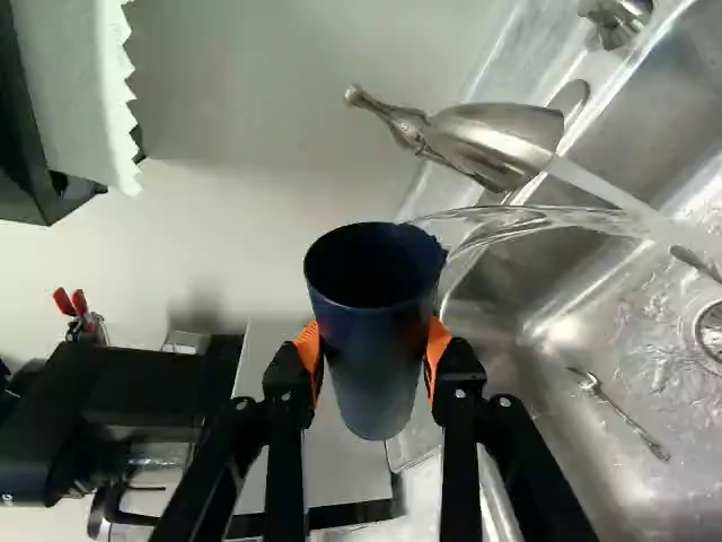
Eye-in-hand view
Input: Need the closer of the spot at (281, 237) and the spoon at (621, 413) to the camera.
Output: That's the spoon at (621, 413).
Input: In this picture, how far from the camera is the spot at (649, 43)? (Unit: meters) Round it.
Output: Its depth is about 0.26 m.
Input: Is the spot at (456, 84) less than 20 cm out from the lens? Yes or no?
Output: no
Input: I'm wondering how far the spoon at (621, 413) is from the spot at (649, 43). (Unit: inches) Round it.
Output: Just about 19 in.
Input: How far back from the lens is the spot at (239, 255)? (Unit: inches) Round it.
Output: About 22 in from the camera.
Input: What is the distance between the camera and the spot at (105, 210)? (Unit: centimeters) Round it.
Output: Looks like 47 cm.
